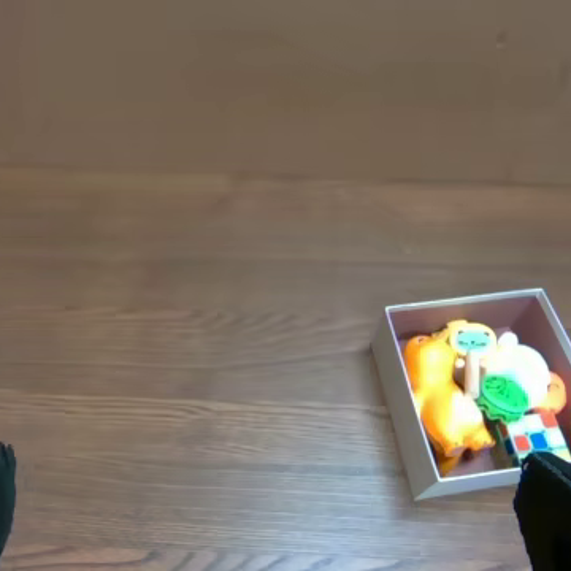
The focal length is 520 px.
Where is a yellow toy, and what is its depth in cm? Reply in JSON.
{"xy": [446, 406], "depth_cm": 54.1}
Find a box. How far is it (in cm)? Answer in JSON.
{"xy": [516, 310], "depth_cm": 61.8}
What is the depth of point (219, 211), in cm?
77.0
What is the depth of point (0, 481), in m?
0.09
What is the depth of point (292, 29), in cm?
61.2
